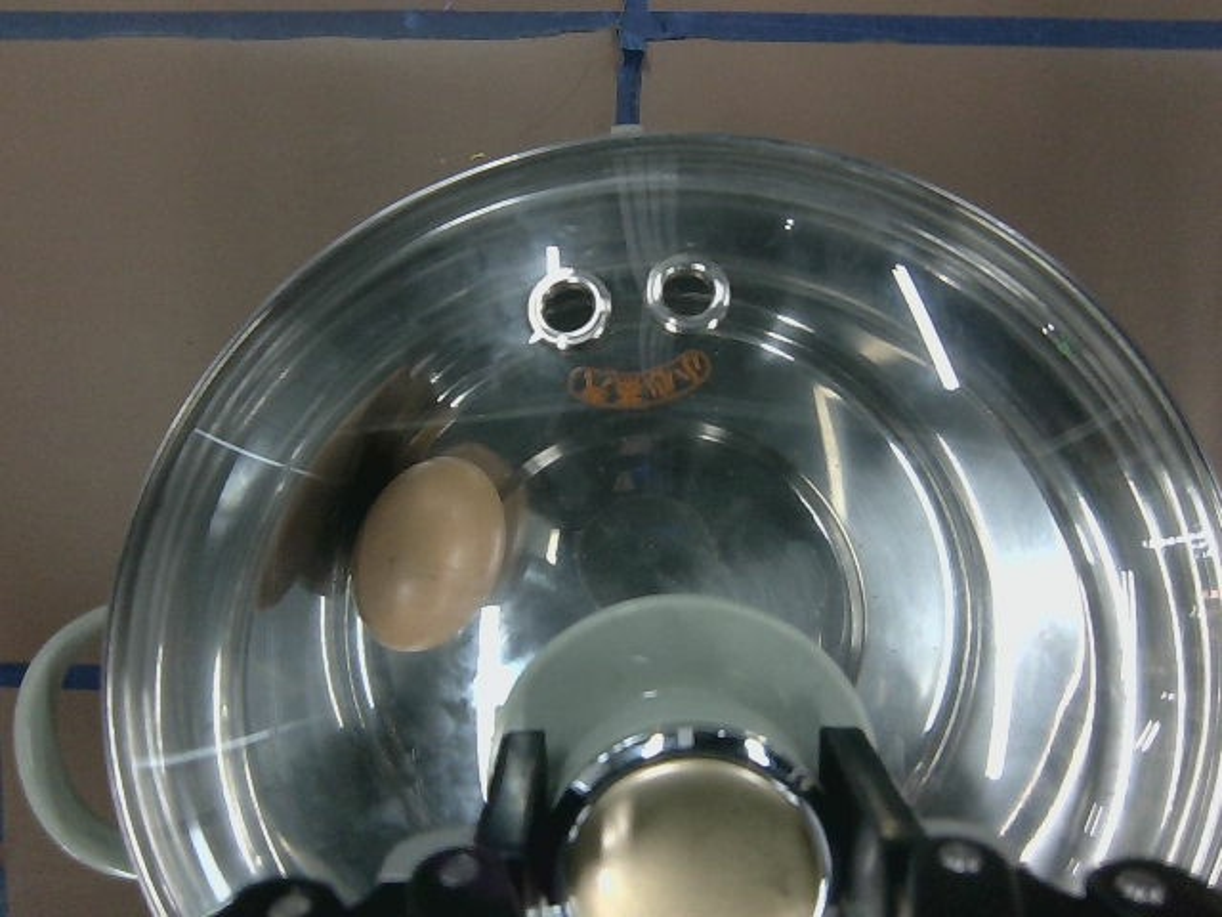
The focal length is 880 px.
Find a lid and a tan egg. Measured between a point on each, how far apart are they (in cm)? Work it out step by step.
Lid: pixel (766, 377), depth: about 26.3 cm
Tan egg: pixel (430, 543), depth: about 24.1 cm
Difference in the image plane: about 10.6 cm
Depth difference = 26.3 - 24.1 = 2.2 cm
Straight-line distance = sqrt(difference in the image plane^2 + depth difference^2) = sqrt(10.6^2 + 2.2^2) = 10.8 cm
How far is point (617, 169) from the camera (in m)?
0.195
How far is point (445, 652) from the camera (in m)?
0.277
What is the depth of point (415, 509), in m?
0.239
